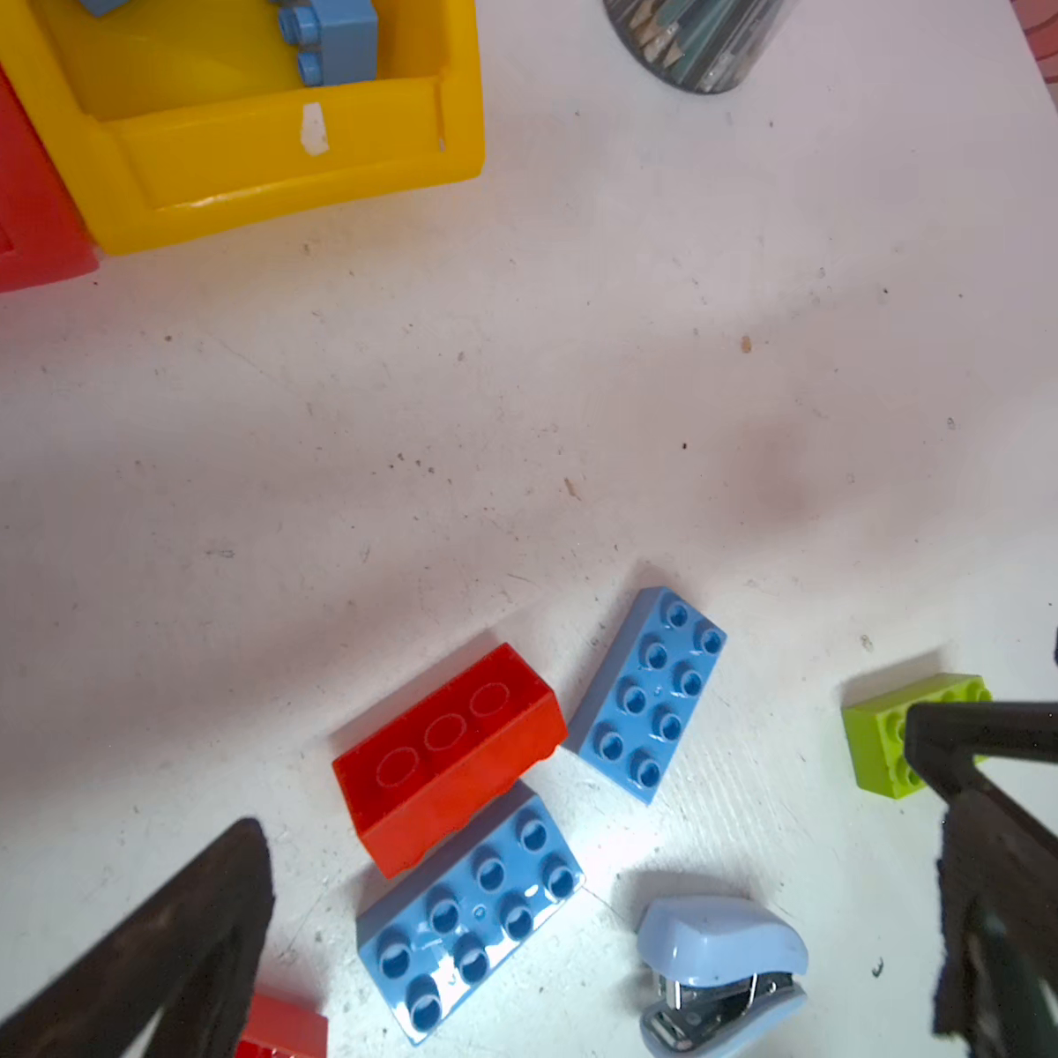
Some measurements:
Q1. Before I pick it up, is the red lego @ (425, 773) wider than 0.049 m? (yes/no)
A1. no

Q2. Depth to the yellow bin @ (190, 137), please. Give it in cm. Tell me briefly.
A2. The yellow bin @ (190, 137) has a depth from the camera of 15.9 cm.

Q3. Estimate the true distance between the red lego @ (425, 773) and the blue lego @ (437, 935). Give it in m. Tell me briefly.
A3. The blue lego @ (437, 935) lies at a distance from the red lego @ (425, 773) of about 0.044 m.

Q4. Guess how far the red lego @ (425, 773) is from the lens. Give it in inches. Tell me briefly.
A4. The camera sees the red lego @ (425, 773) at a depth of 6.6 in.

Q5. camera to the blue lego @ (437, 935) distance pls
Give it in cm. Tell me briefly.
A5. The blue lego @ (437, 935) has a depth from the camera of 16.8 cm.

